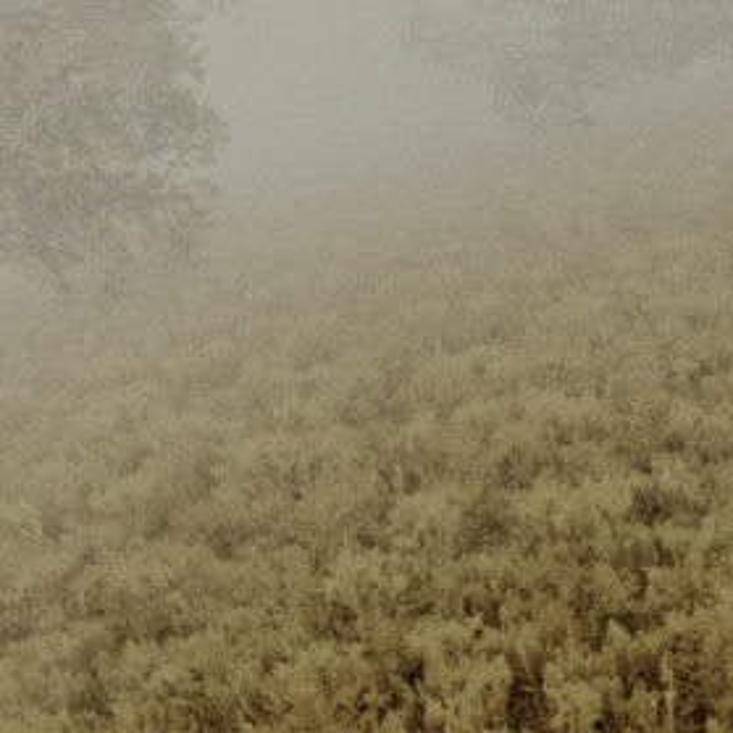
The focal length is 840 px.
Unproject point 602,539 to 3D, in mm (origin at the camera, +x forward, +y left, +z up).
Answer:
(5716, -1687, -1228)

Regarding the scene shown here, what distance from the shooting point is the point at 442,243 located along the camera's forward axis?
63.0 ft

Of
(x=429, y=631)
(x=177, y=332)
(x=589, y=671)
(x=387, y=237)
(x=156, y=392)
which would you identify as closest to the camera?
(x=589, y=671)

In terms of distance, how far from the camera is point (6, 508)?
8.50m

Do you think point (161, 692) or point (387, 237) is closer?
point (161, 692)

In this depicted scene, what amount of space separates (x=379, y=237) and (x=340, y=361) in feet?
32.6

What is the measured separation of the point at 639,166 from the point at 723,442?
648 inches

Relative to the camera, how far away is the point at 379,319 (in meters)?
14.0

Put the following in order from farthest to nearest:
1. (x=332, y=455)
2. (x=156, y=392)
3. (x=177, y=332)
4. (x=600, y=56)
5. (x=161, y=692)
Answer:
1. (x=600, y=56)
2. (x=177, y=332)
3. (x=156, y=392)
4. (x=332, y=455)
5. (x=161, y=692)

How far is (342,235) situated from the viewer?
20598mm

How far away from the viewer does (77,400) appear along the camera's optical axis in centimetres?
1355

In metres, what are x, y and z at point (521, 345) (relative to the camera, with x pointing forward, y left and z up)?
(10.52, -1.96, 0.23)

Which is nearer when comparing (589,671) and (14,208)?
(589,671)

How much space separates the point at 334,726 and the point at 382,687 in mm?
859

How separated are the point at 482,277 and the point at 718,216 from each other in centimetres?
431

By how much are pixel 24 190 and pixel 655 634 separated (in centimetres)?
1481

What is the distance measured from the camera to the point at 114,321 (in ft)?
54.6

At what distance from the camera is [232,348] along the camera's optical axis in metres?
13.7

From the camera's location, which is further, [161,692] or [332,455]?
[332,455]

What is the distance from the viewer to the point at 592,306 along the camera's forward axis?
1076cm

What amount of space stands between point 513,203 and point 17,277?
14.8 meters

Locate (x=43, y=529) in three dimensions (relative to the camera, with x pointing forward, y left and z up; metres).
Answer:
(9.04, 3.22, -1.72)

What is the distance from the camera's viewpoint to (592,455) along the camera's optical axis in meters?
7.09
